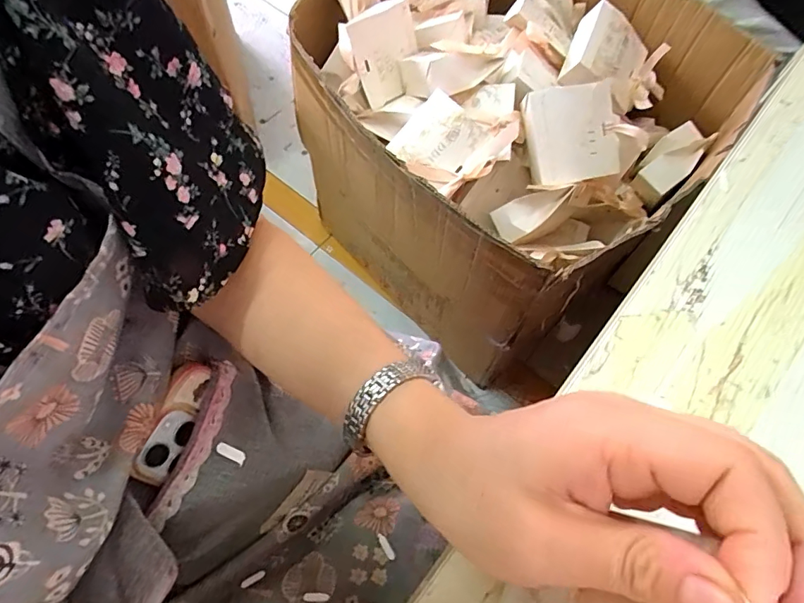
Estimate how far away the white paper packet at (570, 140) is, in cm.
64.1
